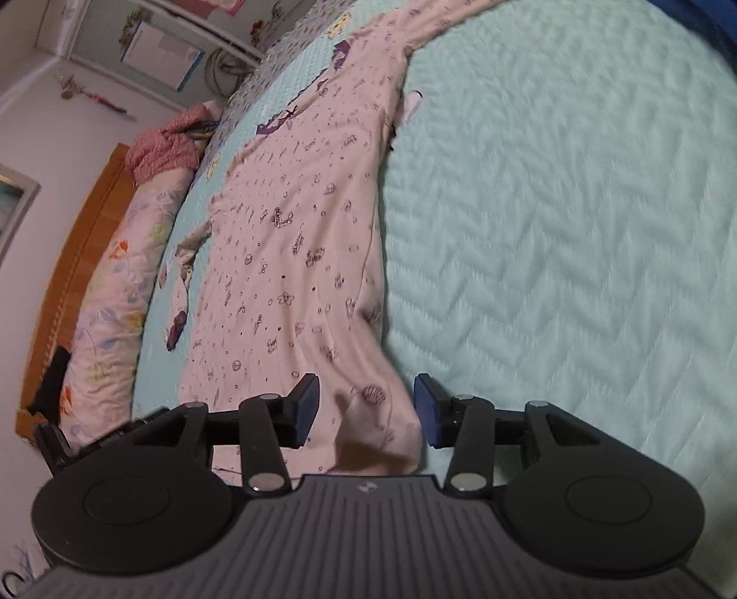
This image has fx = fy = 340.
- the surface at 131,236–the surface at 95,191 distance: 82.1 centimeters
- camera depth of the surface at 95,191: 136.2 centimeters
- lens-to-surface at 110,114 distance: 163.9 centimeters
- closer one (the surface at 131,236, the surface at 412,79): The surface at 412,79
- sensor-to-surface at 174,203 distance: 114.7 centimeters
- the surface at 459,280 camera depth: 16.3 centimeters
